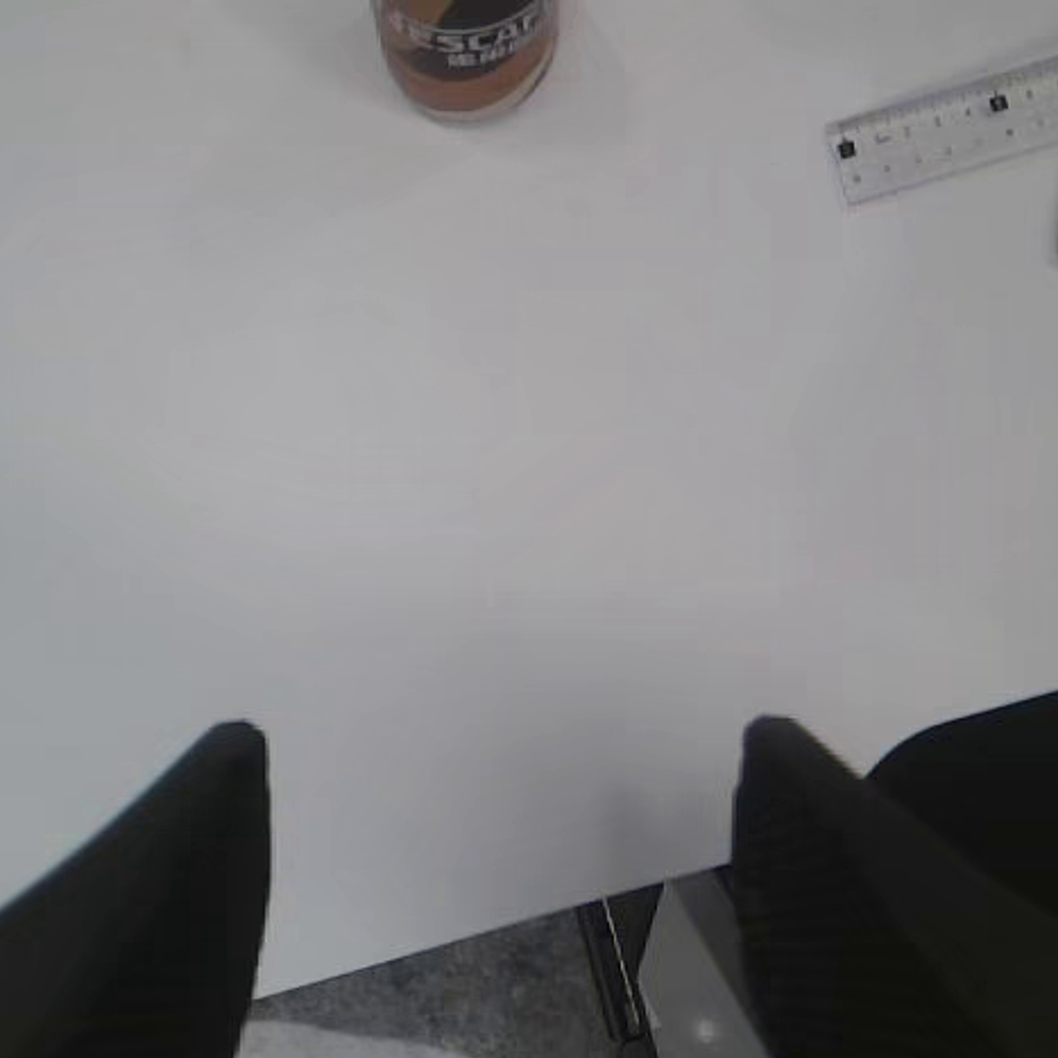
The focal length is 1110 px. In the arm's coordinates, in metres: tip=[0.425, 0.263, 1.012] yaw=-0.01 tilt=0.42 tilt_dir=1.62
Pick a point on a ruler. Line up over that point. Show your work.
Ruler: pixel (920, 141)
Spot straight below the gripper: (512, 644)
Gap right in the image ~ 0.134 m
Gap up in the image ~ 0.168 m
Image right, in the arm's axes = (cos(yaw), sin(yaw)) = (cos(-0.01), sin(-0.01)) = (1.000, -0.010)
Image up, in the arm's axes = (-sin(yaw), cos(yaw)) = (0.010, 1.000)
Move = gap right * image right + gap up * image up = 0.134 * (1.000, -0.010) + 0.168 * (0.010, 1.000) = (0.136, 0.167) m
Target = tip + move = (0.425, 0.263) + (0.136, 0.167) = (0.561, 0.430) m
Length of the move = sqrt(0.136**2 + 0.167**2) = 0.215 m
Lined up before the move (within 0.02 m)? 0.215 >= 0.02, so no
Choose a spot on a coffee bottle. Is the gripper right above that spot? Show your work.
Coffee bottle: pixel (467, 57)
Spot straight below the gripper: (512, 644)
Gap right in the image ~ -0.015 m
Gap up in the image ~ 0.174 m
Image right, in the arm's axes = (cos(yaw), sin(yaw)) = (cos(-0.01), sin(-0.01)) = (1.000, -0.010)
Image up, in the arm's axes = (-sin(yaw), cos(yaw)) = (0.010, 1.000)
Move = gap right * image right + gap up * image up = -0.015 * (1.000, -0.010) + 0.174 * (0.010, 1.000) = (-0.013, 0.174) m
Target = tip + move = (0.425, 0.263) + (-0.013, 0.174) = (0.412, 0.437) m
Length of the move = sqrt((-0.013)**2 + 0.174**2) = 0.174 m
Lined up (within 0.02 m)? 0.174 >= 0.02, so no
